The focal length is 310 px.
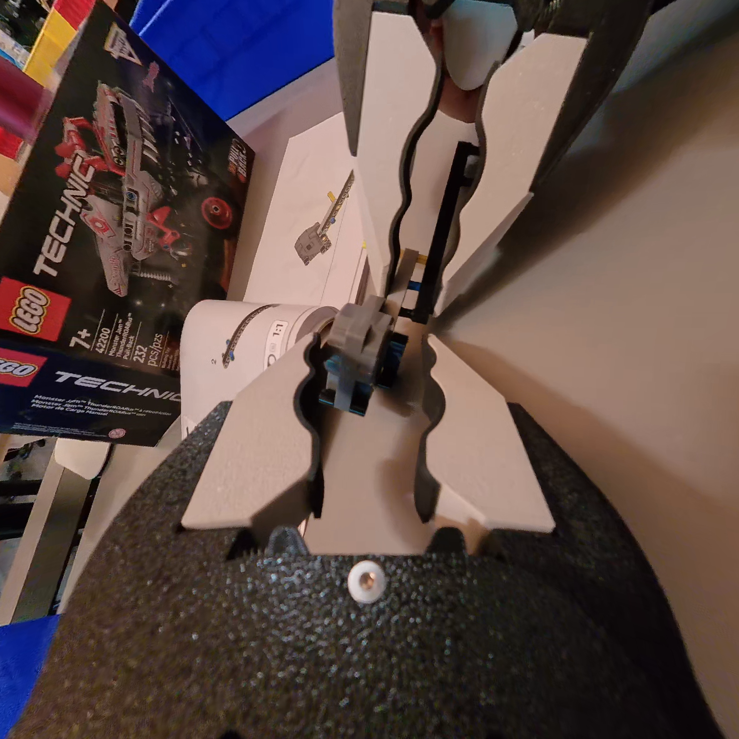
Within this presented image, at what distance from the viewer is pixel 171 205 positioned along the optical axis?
0.257 m

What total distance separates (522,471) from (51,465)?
589 millimetres

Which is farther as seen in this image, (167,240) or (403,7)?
(167,240)

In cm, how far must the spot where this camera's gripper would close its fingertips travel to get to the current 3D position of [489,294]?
6.8

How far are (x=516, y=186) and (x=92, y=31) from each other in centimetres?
32.3

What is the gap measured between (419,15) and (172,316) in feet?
0.797

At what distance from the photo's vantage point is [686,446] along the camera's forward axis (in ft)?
0.362

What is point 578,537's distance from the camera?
6.0 centimetres

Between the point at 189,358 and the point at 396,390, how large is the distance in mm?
159

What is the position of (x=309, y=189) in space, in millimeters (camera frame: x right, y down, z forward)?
(-52, -155, 268)

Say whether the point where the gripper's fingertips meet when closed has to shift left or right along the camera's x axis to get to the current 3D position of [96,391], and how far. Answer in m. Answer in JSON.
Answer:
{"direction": "left", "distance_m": 0.200}

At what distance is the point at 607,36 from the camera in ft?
0.299

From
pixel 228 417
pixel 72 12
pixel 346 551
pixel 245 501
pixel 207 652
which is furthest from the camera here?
pixel 72 12

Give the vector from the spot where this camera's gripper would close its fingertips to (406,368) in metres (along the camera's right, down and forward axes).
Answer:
(0.021, 0.014, 0.025)

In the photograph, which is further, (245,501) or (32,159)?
(32,159)

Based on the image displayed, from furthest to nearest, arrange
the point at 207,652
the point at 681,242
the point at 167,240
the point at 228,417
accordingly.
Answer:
1. the point at 167,240
2. the point at 681,242
3. the point at 228,417
4. the point at 207,652

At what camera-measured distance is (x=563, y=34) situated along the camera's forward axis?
9.4cm

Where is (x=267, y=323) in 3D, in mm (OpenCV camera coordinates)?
(-61, -27, 185)

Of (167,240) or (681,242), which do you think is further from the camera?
(167,240)

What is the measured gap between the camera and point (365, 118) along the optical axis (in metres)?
0.117

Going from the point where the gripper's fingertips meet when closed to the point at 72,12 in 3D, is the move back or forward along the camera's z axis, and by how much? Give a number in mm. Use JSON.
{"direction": "forward", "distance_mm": 1098}

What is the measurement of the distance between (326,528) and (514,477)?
0.454 feet

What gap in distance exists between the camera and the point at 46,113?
0.646 ft

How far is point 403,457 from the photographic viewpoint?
16.5 cm

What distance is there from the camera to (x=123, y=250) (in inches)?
8.90

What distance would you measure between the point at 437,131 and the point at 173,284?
0.230m

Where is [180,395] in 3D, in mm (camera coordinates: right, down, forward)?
(-163, 22, 268)
